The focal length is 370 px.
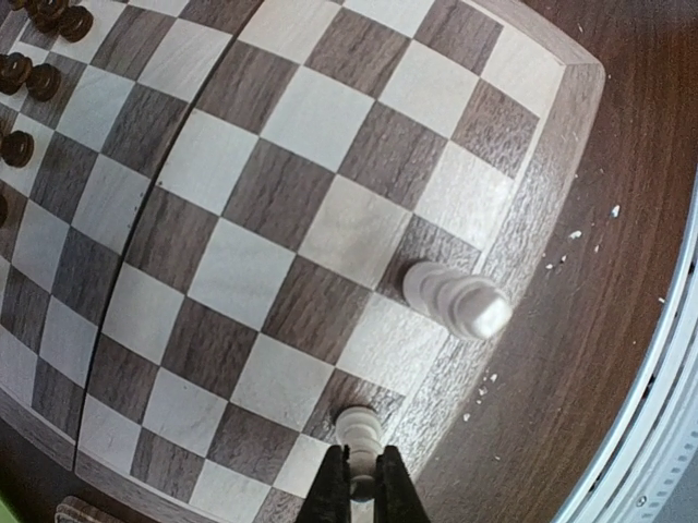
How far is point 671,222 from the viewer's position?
0.546ft

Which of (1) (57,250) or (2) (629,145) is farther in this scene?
(2) (629,145)

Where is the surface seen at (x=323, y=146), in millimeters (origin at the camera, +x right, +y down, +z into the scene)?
(-12, -43, 120)

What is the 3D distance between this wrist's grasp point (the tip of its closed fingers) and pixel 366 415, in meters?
0.03

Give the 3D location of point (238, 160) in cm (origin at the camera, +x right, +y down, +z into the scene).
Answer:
(-4.1, -3.8, 11.8)

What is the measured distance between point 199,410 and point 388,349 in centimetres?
7.6

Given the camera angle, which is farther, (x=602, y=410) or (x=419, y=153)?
(x=602, y=410)

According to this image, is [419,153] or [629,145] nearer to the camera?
[419,153]

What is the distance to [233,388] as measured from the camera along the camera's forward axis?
12.6 cm

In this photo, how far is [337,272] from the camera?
0.12 metres

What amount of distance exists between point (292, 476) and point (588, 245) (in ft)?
0.57

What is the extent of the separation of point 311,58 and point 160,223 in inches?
3.15

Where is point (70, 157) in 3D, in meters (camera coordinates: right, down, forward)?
(-0.115, -0.045, 0.110)

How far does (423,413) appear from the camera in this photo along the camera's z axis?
13.4 centimetres

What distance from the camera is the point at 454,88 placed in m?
0.12

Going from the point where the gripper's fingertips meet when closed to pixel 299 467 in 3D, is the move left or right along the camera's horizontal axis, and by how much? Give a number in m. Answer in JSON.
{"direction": "left", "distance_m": 0.025}

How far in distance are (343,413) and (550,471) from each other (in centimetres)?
14.2

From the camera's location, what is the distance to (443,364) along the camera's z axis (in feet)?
0.44

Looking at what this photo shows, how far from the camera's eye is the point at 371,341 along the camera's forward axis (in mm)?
129

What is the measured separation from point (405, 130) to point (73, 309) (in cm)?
14.6

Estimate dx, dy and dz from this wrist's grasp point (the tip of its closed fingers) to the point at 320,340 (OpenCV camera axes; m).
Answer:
(-0.015, -0.029, 0.034)

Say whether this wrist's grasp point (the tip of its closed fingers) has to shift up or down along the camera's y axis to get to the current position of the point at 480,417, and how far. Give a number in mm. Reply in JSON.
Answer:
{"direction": "down", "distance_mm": 19}

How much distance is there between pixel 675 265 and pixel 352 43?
22.0cm

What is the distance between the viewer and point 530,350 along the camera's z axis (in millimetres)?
163

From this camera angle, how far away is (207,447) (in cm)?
12.7
